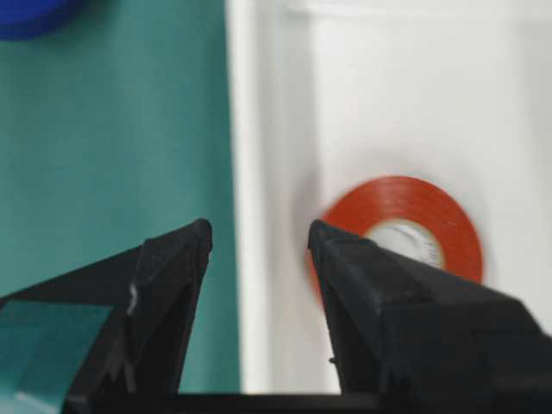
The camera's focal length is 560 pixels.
Which one is closer up, the spot at 456,128 or the spot at 160,304?
A. the spot at 456,128
B. the spot at 160,304
Answer: B
The red-orange roll seen at 405,228 is how far from the camera?
A. 25 centimeters
B. 42 centimeters
Answer: A
camera to the spot at 523,270 distance pls
A. 16 centimeters
B. 9 centimeters
C. 26 centimeters
D. 45 centimeters
Answer: C
